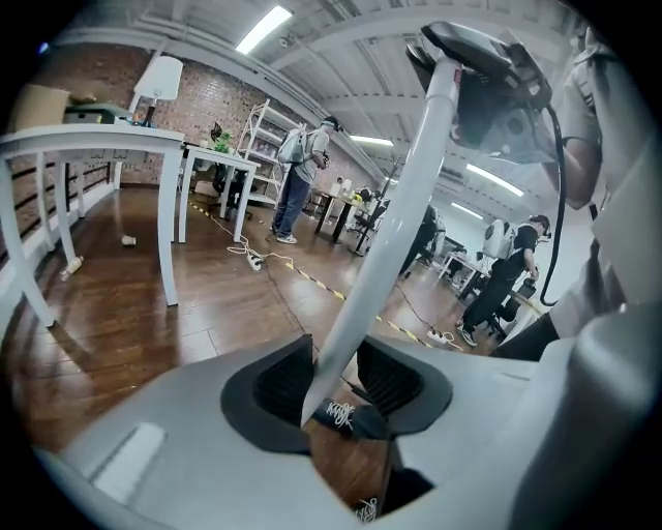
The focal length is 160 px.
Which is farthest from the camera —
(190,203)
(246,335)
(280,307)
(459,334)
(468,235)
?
(468,235)

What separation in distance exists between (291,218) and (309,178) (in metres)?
0.536

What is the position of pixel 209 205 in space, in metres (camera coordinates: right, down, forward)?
(-1.899, -0.845, 1.998)

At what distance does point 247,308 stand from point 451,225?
24.162 ft

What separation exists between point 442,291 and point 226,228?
3987 mm

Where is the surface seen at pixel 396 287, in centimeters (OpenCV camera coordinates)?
(90.3, 38.2, 206.2)

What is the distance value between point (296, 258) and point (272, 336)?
1014 millimetres

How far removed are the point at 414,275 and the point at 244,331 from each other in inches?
127.59

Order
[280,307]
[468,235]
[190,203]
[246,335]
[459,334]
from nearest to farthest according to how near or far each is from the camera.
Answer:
1. [246,335]
2. [280,307]
3. [459,334]
4. [190,203]
5. [468,235]

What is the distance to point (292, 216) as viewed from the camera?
1857 mm

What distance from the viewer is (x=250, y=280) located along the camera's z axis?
1.037 meters

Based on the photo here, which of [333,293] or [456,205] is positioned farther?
[456,205]

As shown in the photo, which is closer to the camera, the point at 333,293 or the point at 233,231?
the point at 333,293

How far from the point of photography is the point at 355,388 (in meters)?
0.610

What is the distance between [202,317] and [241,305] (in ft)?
0.739

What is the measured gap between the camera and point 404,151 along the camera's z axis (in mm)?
4110

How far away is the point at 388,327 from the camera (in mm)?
1178

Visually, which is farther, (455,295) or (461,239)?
(461,239)

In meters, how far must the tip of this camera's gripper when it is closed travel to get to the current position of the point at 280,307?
0.917

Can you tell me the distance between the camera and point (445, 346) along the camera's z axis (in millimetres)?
1187

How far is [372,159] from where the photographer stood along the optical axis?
5.688 m

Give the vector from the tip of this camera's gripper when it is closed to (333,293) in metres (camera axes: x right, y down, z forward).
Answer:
(0.009, 0.237, 1.217)

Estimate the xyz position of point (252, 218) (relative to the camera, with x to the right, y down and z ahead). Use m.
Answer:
(-1.218, -0.633, 2.232)

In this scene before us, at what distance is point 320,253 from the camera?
2.070 metres

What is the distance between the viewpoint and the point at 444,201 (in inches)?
218.89

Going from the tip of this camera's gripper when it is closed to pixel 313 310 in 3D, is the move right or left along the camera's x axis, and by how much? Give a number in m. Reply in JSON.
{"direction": "left", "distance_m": 0.130}

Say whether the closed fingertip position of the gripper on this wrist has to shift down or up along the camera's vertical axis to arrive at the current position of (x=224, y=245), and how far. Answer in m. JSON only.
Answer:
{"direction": "up", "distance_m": 0.181}
